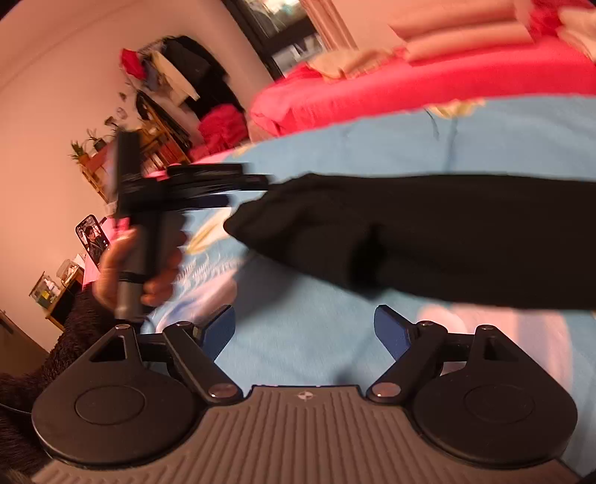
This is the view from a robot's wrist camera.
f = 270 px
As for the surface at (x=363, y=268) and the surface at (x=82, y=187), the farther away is the surface at (x=82, y=187).
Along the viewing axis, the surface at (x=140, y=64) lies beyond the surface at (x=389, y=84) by 77.5 centimeters.
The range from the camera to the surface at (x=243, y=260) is 36.4 centimeters.
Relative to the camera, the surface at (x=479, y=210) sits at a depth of 21.1 centimeters.
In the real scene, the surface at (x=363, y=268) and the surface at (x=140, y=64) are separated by 232.1 centimeters, point to point.
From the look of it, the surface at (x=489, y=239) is 18.8 centimeters from the camera.
